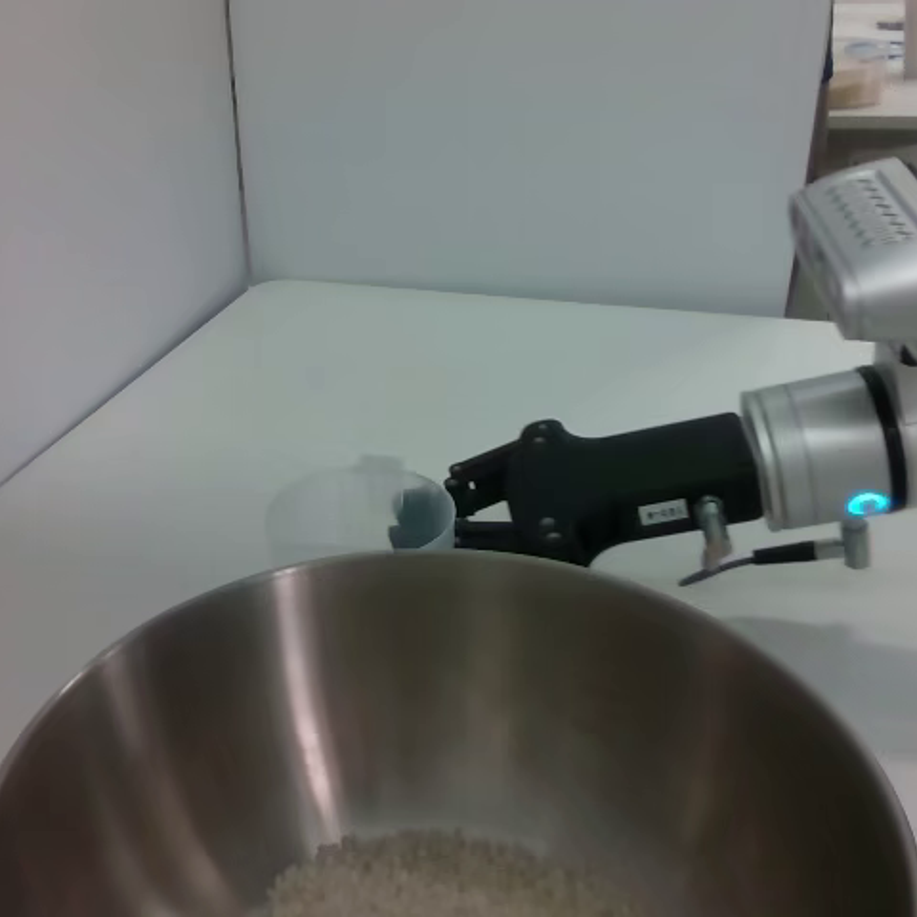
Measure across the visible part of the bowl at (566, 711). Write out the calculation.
Real span: about 22.3 cm
Edge pixels: (23, 734), (849, 734)
Span in pixels = 849 - 23 = 826 px
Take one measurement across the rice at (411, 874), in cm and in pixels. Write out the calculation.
Real span: about 9.9 cm
Edge pixels: (281, 874), (591, 874)
Span in pixels = 591 - 281 = 310 px
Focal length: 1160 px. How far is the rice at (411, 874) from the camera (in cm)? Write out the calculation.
Distance from the camera = focal length * real span / span in pixels = 1160 * 9.9 / 310 = 37.0 cm
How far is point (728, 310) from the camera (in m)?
0.818
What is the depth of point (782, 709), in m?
0.341
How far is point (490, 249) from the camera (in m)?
0.847
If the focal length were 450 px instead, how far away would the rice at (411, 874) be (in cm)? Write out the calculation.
Distance from the camera = focal length * real span / span in pixels = 450 * 9.9 / 310 = 14.4 cm
